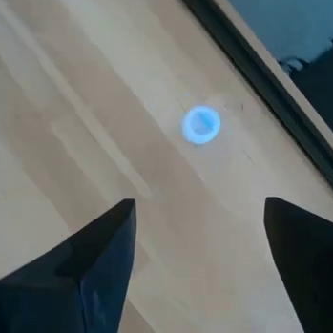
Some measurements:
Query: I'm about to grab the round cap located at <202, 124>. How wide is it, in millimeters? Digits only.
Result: 32
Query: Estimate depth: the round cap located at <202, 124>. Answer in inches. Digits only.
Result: 10.3
